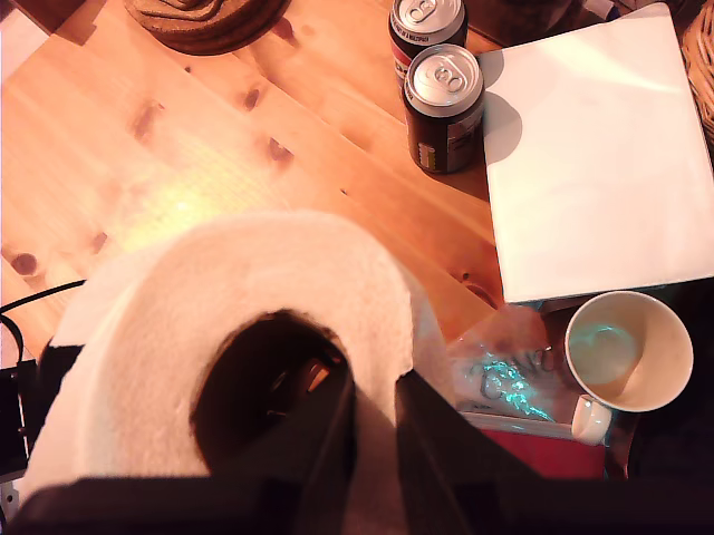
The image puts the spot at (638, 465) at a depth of 35.8 cm.
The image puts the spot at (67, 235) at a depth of 53.3 cm.
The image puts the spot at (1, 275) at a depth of 53.1 cm.
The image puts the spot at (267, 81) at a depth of 54.9 cm.
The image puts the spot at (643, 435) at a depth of 36.3 cm.
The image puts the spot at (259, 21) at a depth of 56.5 cm.
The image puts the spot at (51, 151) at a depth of 56.6 cm.
